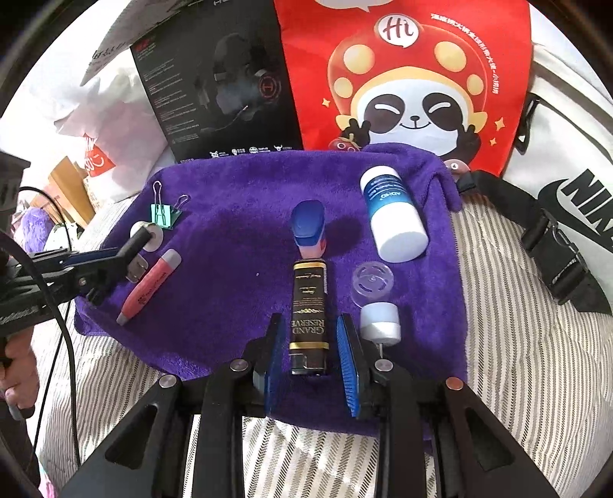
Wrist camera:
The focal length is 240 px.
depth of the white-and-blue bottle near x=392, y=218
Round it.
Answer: Roughly 14 centimeters
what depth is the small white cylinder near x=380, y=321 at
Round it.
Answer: Roughly 12 centimeters
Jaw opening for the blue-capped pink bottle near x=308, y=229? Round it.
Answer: Roughly 2 centimeters
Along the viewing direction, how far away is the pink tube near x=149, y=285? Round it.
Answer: Roughly 17 centimeters
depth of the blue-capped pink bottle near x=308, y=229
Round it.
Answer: Roughly 15 centimeters
